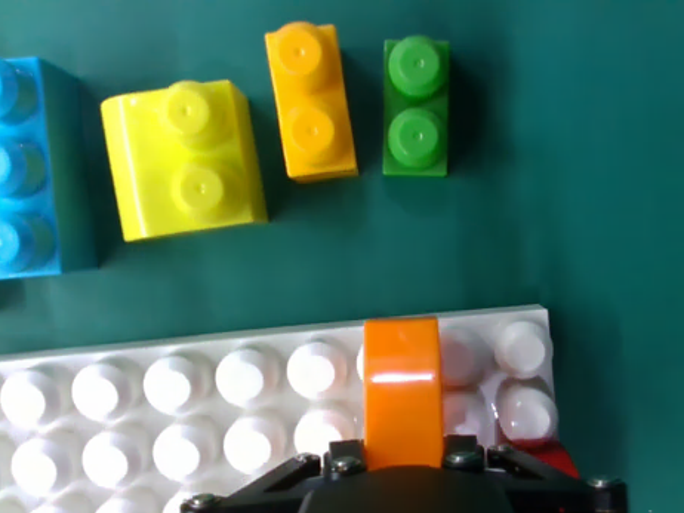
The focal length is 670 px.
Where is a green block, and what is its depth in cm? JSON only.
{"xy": [416, 54], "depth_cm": 29.8}
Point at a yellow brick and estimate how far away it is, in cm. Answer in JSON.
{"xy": [179, 138], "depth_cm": 28.1}
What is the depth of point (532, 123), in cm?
34.0
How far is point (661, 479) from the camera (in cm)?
35.4
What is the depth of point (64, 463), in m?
0.31
